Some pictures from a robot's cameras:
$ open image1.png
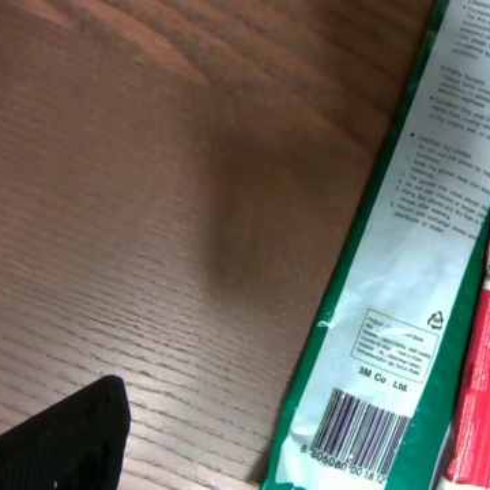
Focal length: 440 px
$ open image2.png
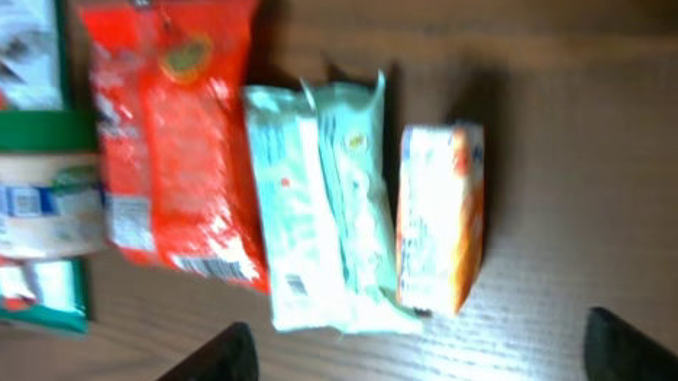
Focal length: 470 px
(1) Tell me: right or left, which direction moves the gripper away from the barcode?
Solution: right
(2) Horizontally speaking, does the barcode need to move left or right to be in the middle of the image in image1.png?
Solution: left
